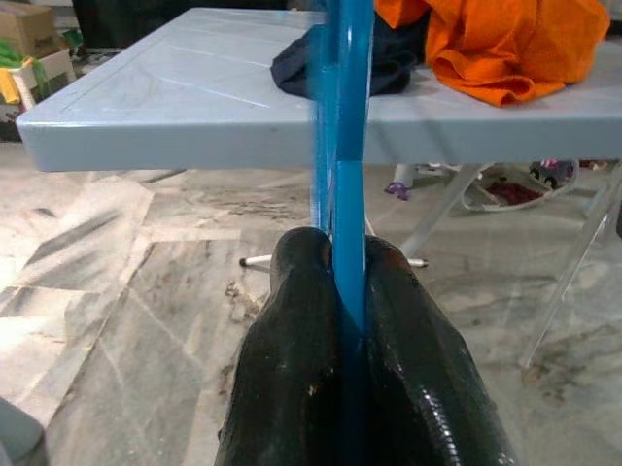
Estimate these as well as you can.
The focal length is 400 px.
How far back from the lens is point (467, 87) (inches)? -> 14.7
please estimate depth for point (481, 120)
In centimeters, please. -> 31.9
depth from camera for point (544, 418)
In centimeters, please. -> 87.9
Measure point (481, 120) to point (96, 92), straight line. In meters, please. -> 0.339
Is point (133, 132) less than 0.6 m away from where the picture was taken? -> Yes.
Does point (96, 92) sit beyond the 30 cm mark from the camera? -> Yes.
